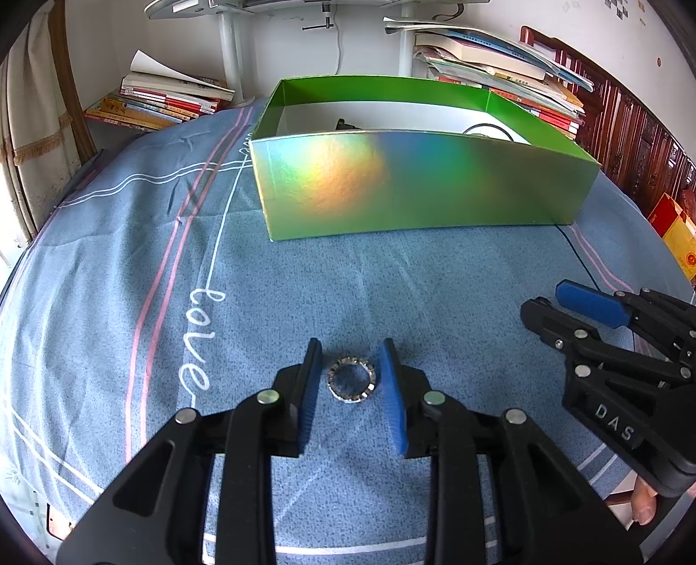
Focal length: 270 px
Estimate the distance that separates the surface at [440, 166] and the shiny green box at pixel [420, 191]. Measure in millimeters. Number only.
21
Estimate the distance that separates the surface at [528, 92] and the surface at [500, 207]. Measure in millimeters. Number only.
331
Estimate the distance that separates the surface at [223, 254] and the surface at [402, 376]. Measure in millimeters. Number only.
142
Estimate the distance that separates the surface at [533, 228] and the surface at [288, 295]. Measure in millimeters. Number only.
205
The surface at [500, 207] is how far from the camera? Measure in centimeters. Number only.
17.7
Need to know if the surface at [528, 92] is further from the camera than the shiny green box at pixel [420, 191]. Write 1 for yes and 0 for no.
1
